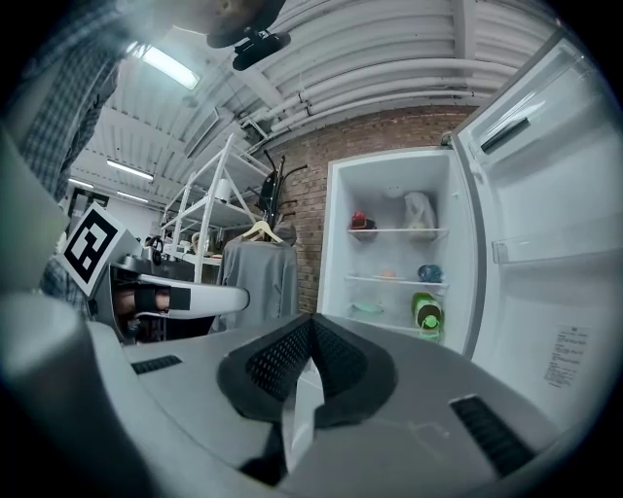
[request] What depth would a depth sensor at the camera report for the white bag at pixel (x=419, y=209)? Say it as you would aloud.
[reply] Five hundred sixty-one millimetres
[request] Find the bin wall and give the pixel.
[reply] Bin wall not found
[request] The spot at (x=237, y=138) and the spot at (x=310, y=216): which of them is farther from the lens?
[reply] The spot at (x=237, y=138)
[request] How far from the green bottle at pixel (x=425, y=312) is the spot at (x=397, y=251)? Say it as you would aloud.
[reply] Four hundred seven millimetres
